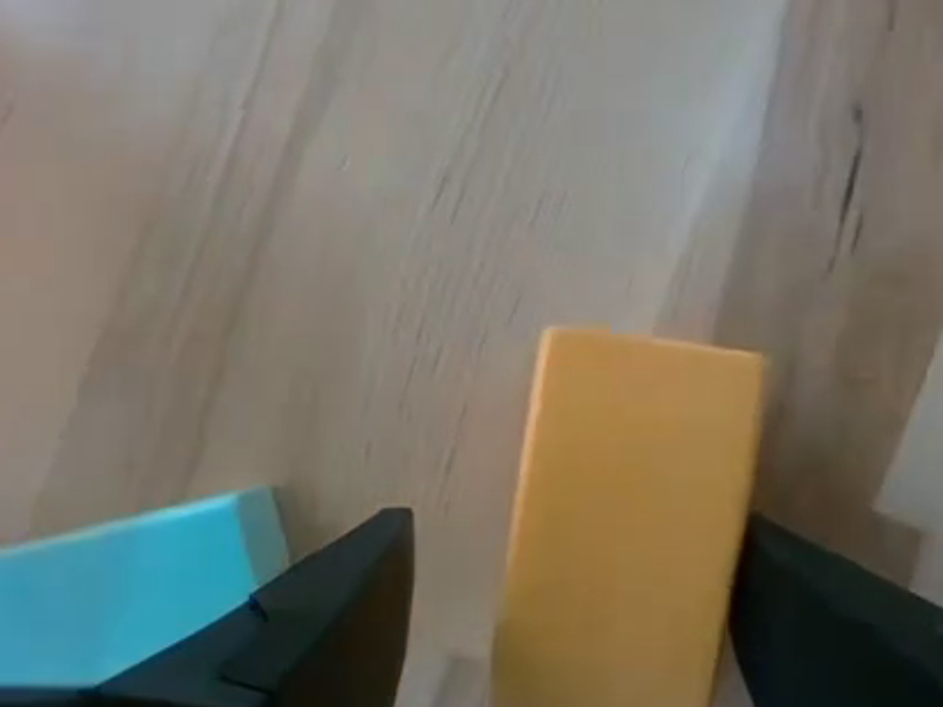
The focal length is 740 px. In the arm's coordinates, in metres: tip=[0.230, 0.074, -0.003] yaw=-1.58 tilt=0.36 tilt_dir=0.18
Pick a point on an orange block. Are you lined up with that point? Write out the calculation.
Orange block: at (621, 561)
Where the gripper would land: (579, 547)
Error right in the picture ≈ 0.005 m
Error up in the picture ≈ 0.001 m
Picture right, in the arm's axes = (cos(yaw), sin(yaw)) = (cos(-1.58), sin(-1.58)) = (-0.009, -1.000)
Picture up, in the arm's axes = (-sin(yaw), cos(yaw)) = (1.000, -0.009)
Move = error right × picture right + error up × picture up = 0.005 × (-0.009, -1.000) + 0.001 × (1.000, -0.009) = (0.001, -0.005) m
Goal = tip + move = (0.230, 0.074) + (0.001, -0.005) = (0.231, 0.069) m
Distance to move = √(0.001² + (-0.005)²) = 0.005 m
Lined up (within 0.02 m)? 0.005 < 0.02, so yes
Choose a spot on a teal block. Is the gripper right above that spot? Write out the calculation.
Teal block: at (94, 589)
Where the gripper would land: (579, 547)
Error right in the picture ≈ -0.074 m
Error up in the picture ≈ -0.008 m
Picture right, in the arm's axes = (cos(yaw), sin(yaw)) = (cos(-1.58), sin(-1.58)) = (-0.009, -1.000)
Picture up, in the arm's axes = (-sin(yaw), cos(yaw)) = (1.000, -0.009)
Move = error right × picture right + error up × picture up = -0.074 × (-0.009, -1.000) + (-0.008) × (1.000, -0.009) = (-0.007, 0.074) m
Goal = tip + move = (0.230, 0.074) + (-0.007, 0.074) = (0.223, 0.148) m
Distance to move = √((-0.007)² + 0.074²) = 0.074 m
Lined up (within 0.02 m)? 0.074 ≥ 0.02, so no
